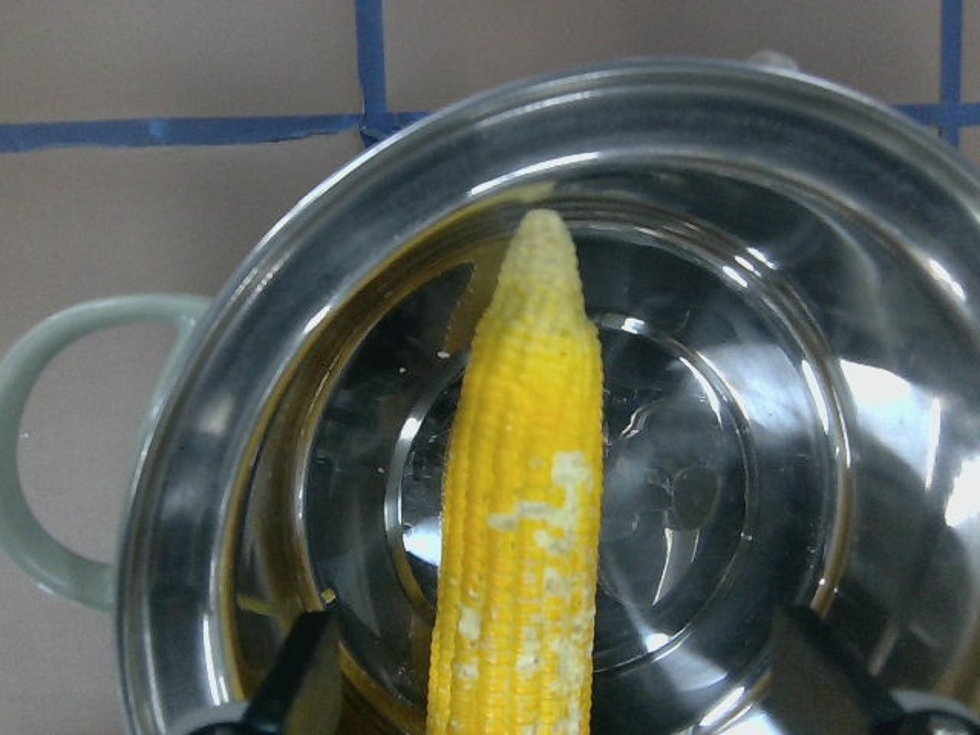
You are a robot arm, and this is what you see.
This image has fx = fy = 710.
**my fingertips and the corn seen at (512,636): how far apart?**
3.5 cm.

